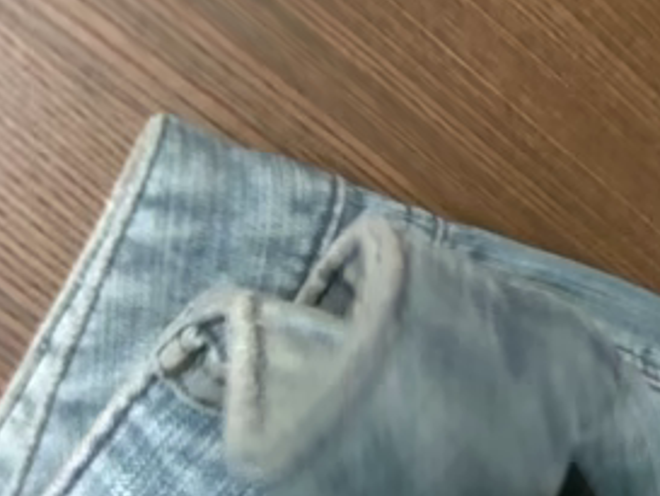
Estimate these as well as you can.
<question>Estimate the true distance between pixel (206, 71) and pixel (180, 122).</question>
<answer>Estimated: 0.5 in.</answer>
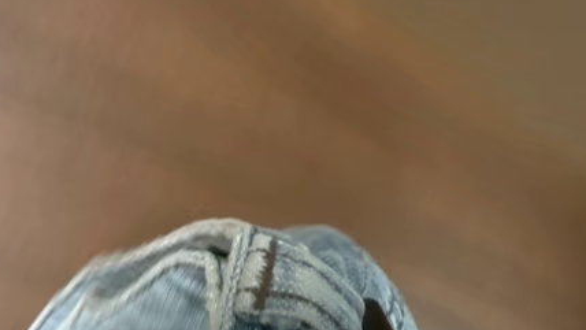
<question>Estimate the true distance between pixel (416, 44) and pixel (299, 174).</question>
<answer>Estimated: 8.8 in.</answer>
